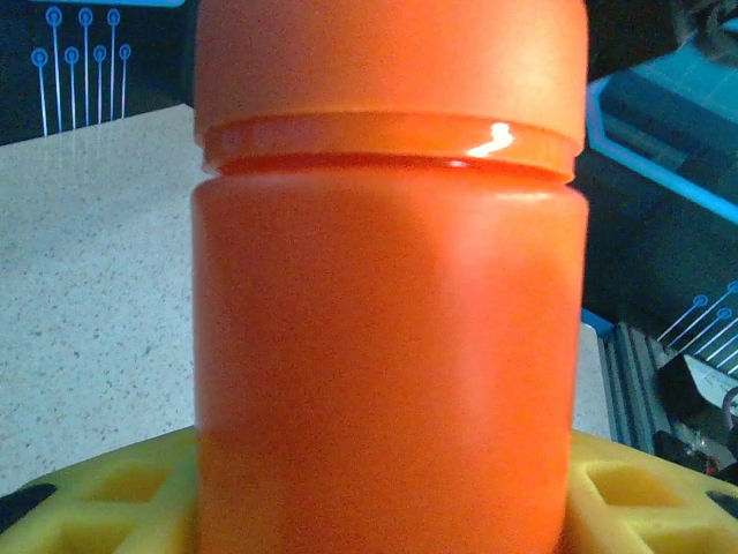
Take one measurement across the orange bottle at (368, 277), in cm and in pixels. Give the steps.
Physical size ≈ 4.9 cm
Endpoints: (195, 277), (581, 277)
Size in the image = 581 - 195 = 386 px
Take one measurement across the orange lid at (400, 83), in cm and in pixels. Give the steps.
Physical size ≈ 4.8 cm
Endpoints: (196, 83), (585, 83)
Size in the image = 585 - 196 = 389 px
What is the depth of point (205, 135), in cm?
5.6
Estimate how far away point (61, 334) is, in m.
0.328
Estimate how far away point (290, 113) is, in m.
0.048
